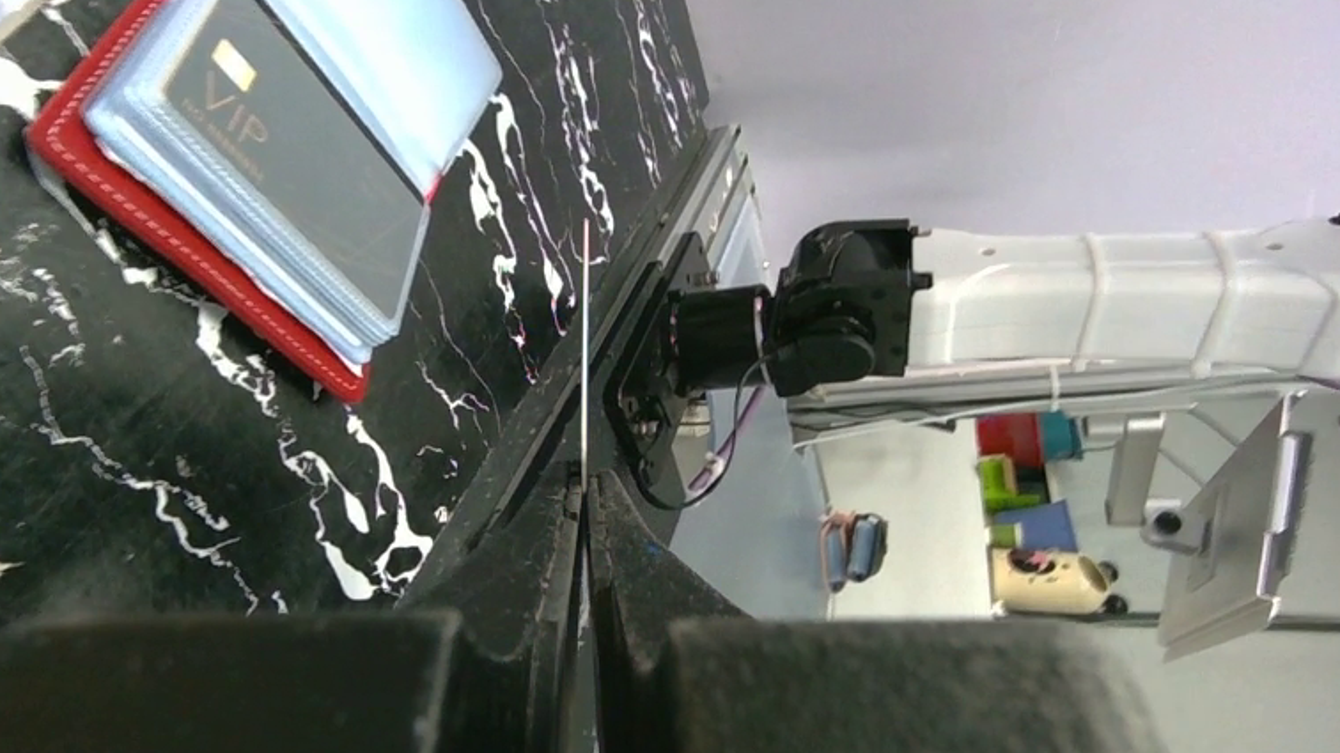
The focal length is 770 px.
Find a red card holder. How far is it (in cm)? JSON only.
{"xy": [62, 142], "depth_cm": 15.8}
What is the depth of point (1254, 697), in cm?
229.7
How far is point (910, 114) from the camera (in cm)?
62.9
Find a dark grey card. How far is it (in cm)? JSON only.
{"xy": [250, 96], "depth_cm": 19.3}
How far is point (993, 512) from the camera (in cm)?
289.4
